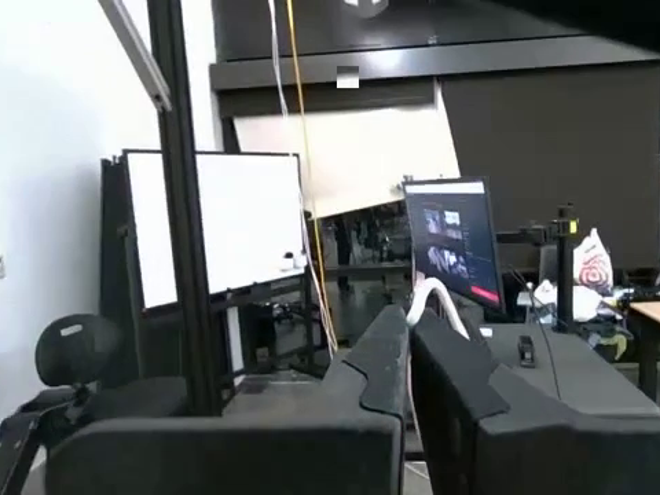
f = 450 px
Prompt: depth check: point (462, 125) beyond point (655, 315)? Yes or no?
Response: Yes

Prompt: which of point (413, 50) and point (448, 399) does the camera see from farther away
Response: point (413, 50)

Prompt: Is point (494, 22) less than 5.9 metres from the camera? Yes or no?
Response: Yes

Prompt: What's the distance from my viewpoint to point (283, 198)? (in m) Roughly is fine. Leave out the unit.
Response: 3.3

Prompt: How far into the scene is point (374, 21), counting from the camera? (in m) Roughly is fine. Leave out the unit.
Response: 3.3

